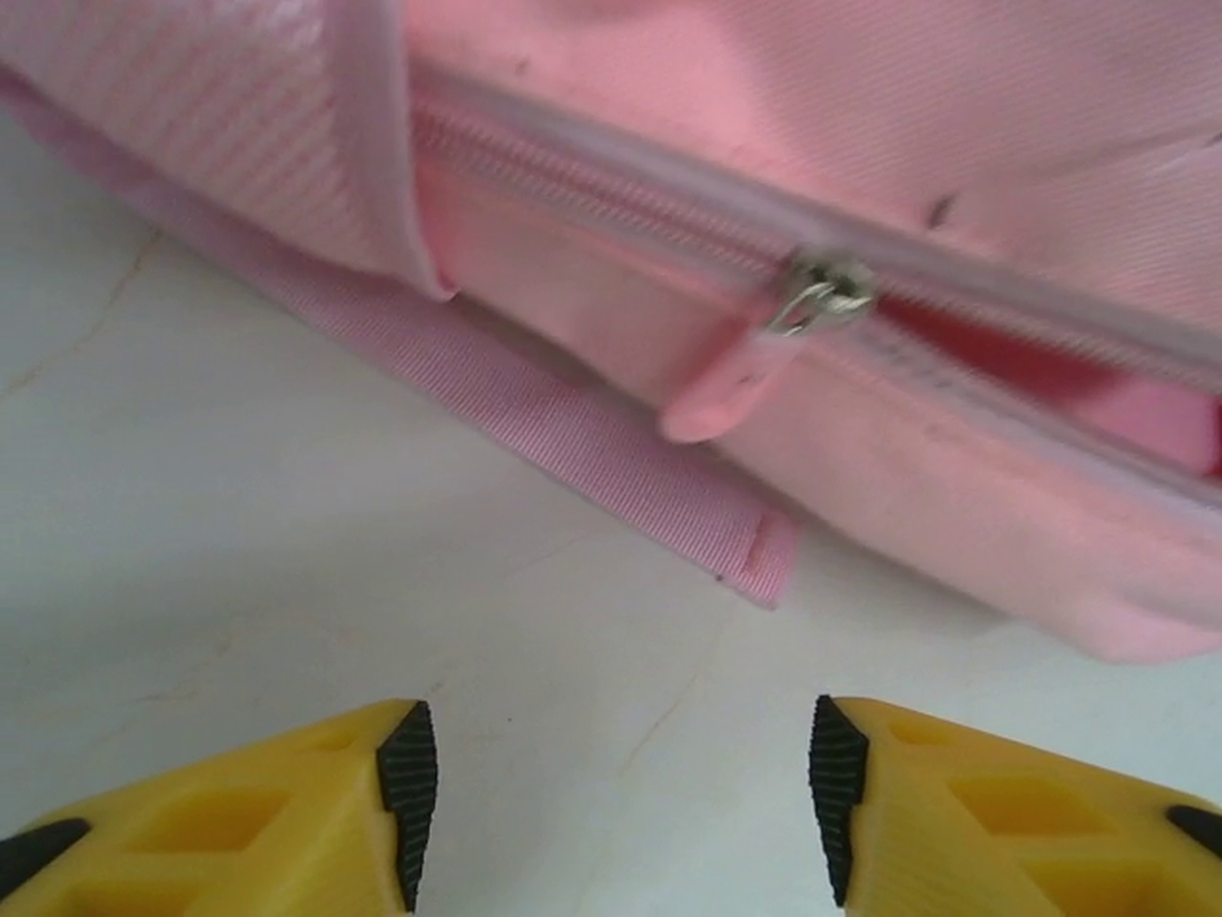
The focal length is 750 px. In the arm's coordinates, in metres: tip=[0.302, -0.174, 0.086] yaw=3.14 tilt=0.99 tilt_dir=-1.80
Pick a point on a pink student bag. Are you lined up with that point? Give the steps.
Pink student bag: pixel (892, 249)
Where the gripper would land if it went straight down: (514, 786)
Error right in the image ≈ 0.029 m
Error up in the image ≈ 0.060 m
Image right, in the arm's axes = (cos(yaw), sin(yaw)) = (cos(3.14), sin(3.14)) = (-1.000, 0.002)
Image up, in the arm's axes = (-sin(yaw), cos(yaw)) = (-0.002, -1.000)
Move = error right × image right + error up × image up = 0.029 × (-1.000, 0.002) + 0.060 × (-0.002, -1.000) = (-0.029, -0.060) m
New position = tip + move = (0.302, -0.174) + (-0.029, -0.060) = (0.273, -0.234) m
Distance to move = √((-0.029)² + (-0.060)²) = 0.067 m
Lined up (within 0.02 m)? 0.067 ≥ 0.02, so no
